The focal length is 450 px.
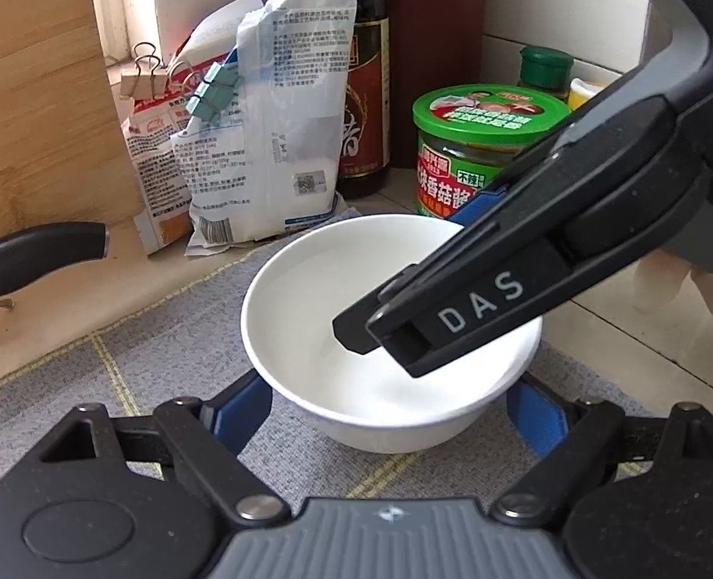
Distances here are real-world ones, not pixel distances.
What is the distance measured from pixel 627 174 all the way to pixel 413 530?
65 mm

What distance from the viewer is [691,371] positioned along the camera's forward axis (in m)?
0.190

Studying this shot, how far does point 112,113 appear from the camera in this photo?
0.208 metres

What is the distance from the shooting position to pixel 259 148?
25.2 centimetres

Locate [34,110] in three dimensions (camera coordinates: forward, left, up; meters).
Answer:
(0.180, 0.176, 0.093)

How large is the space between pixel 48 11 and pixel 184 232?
0.176 meters

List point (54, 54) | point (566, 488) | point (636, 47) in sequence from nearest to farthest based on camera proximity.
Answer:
point (566, 488) → point (54, 54) → point (636, 47)

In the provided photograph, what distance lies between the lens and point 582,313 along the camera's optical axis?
0.750ft

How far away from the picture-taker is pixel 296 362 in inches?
6.75

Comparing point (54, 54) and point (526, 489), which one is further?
point (54, 54)

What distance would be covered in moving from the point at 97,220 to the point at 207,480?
8.00 inches

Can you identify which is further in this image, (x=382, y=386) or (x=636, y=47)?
(x=636, y=47)

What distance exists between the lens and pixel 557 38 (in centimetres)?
29.3

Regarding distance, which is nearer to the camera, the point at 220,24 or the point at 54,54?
the point at 54,54

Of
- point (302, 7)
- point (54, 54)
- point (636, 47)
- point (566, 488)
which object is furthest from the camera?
point (636, 47)

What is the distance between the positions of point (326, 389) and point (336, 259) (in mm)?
59

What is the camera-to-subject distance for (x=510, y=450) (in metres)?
0.171

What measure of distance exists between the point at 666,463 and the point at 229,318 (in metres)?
0.216

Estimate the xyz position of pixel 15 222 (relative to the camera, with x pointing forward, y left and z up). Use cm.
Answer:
(18.8, 18.7, 3.3)

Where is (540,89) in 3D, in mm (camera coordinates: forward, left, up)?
(281, -133, 145)

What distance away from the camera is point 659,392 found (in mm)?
183

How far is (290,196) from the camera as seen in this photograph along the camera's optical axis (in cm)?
26.7

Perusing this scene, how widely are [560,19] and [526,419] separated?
0.321m
